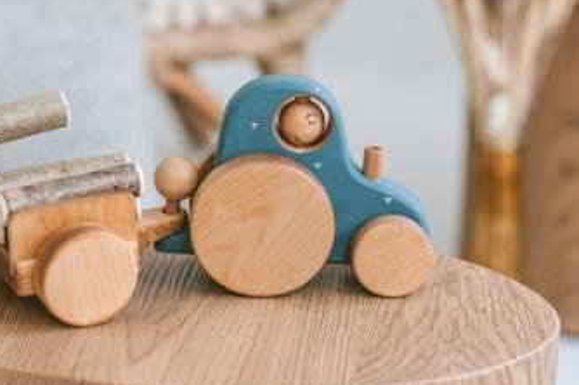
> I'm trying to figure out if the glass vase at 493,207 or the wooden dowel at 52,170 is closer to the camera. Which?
The wooden dowel, it seems.
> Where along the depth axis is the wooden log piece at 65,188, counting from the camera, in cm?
134 centimeters or so.
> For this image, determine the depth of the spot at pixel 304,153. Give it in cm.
135 centimeters from the camera.
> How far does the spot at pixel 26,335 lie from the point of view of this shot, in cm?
It's about 128 centimeters away.
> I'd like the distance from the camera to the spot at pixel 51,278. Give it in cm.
The camera is 129 centimeters from the spot at pixel 51,278.
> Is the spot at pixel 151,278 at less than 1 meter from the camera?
no
